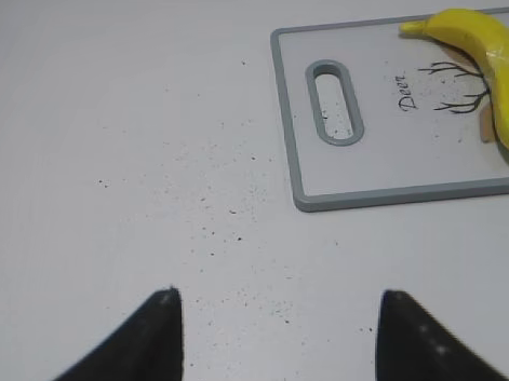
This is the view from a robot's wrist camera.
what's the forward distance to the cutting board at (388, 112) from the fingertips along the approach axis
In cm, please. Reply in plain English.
The along-axis distance from the fingertips to the cutting board at (388, 112) works out to 35.7 centimetres.
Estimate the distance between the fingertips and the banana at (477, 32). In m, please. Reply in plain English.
Straight-line range from the fingertips to the banana at (477, 32): 0.438 metres.
